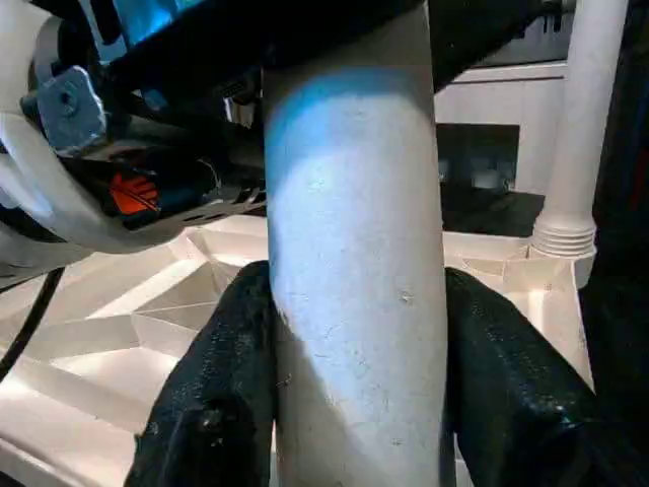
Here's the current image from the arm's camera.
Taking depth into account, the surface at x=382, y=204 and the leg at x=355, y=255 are 0.012 metres apart.
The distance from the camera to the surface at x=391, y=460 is 0.079 metres.
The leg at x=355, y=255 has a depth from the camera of 0.082 metres.
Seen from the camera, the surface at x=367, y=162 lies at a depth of 0.082 metres.
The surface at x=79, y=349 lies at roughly 0.334 metres from the camera.
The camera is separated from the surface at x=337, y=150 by 0.082 metres.
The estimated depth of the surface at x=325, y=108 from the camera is 0.082 metres.
